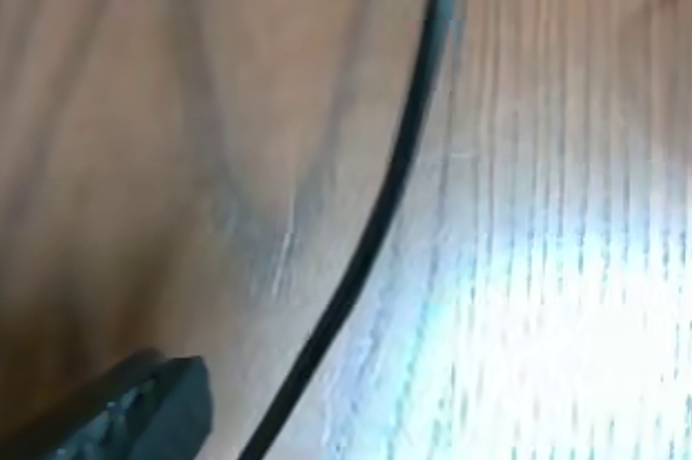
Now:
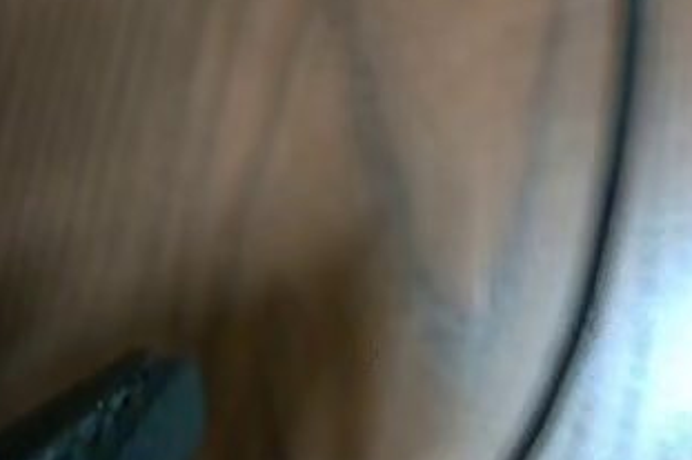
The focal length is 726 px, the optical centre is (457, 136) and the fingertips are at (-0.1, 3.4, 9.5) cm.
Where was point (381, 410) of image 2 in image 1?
[186, 314]
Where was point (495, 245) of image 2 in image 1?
[304, 166]
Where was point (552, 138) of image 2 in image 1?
[362, 73]
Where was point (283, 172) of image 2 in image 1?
[98, 80]
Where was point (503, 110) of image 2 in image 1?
[318, 44]
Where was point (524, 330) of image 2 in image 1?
[327, 243]
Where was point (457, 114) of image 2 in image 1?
[274, 45]
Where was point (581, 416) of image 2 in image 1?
[376, 323]
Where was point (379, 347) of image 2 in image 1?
[187, 253]
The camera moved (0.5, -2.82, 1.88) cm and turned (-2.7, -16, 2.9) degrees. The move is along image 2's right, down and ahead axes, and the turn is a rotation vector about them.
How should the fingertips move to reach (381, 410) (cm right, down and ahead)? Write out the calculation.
Match in image 1: (186, 314)
Lens distortion: small
Without the rotation = (186, 314) rotated by (2.7, 16, -2.9) degrees = (409, 276)
Shift in y = 276 − 410 = -134 px
Pixels from centre = 276 − 136 = 140 px
Depth = (focal length × move down − pixels from centre × move ahead) / shift = (726 × (-2.82) − 140 × 1.88) / (-134) = (-2047.32 − 263.2) / (-134) = -2310.52 / (-134) = 17.2 cm
Right of the camera = (x − centre x) × depth / focal length = (381 − 457) × 17.2 / 726 = -1.8 cm
Down from the camera = (y − centre y) × depth / focal length = (410 − 136) × 17.2 / 726 = 6.5 cm
From the fingertips = (right, down, depth) − fingertips = (-1.8, 6.5, 17.2) − (-0.1, 3.4, 9.5) = (-1.7, 3.1, 7.7) cm
Between the fingers? no
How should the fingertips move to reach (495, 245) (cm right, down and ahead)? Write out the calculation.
Match in image 1: (304, 166)
Lens distortion: small
Without the rotation = (304, 166) rotated by (2.7, 16, -2.9) degrees = (510, 134)
Shift in y = 134 − 245 = -111 px
Pixels from centre = 134 − 136 = -2 px
Depth = (focal length × move down − pixels from centre × move ahead) / shift = (726 × (-2.82) − (-2) × 1.88) / (-111) = (-2047.32 − (-3.76)) / (-111) = -2043.56 / (-111) = 18.4 cm
Right of the camera = (x − centre x) × depth / focal length = (495 − 457) × 18.4 / 726 = 1.0 cm
Down from the camera = (y − centre y) × depth / focal length = (245 − 136) × 18.4 / 726 = 2.8 cm
From the fingertips = (right, down, depth) − fingertips = (1.0, 2.8, 18.4) − (-0.1, 3.4, 9.5) = (1.1, -0.6, 8.9) cm
Between the fingers? no
